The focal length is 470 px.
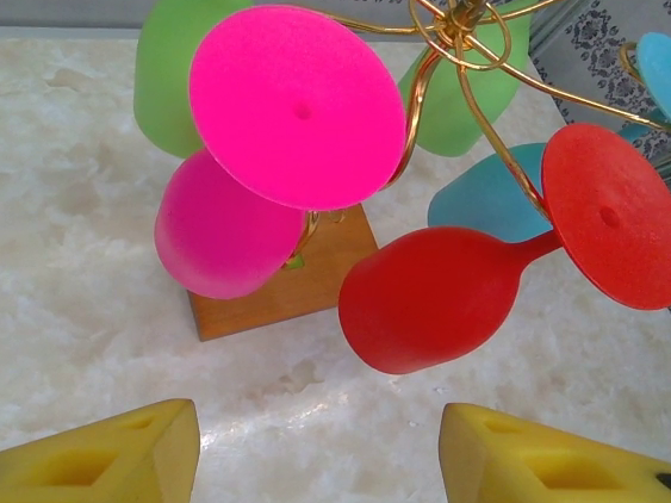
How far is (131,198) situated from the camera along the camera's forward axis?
464 mm

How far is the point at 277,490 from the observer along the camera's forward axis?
41.3cm

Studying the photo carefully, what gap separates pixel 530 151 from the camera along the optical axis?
0.311 meters

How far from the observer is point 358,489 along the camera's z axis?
1.447 ft

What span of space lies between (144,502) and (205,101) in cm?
11.2

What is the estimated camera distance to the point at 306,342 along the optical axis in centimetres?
47.8

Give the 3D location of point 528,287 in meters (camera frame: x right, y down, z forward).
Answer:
(0.253, 0.048, 0.624)

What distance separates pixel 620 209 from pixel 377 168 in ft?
0.327

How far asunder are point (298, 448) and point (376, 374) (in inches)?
4.37

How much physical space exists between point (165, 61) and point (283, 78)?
13.0cm

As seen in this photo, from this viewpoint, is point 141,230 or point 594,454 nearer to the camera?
point 594,454

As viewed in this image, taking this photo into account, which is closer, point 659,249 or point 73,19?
point 659,249

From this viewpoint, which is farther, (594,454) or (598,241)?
(598,241)

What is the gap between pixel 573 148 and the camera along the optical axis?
0.591 ft

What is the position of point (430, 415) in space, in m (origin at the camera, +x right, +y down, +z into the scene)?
(0.101, 0.174, 0.499)

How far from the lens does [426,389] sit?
50.9 centimetres

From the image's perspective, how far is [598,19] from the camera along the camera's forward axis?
795 millimetres

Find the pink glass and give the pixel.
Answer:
(297,106)
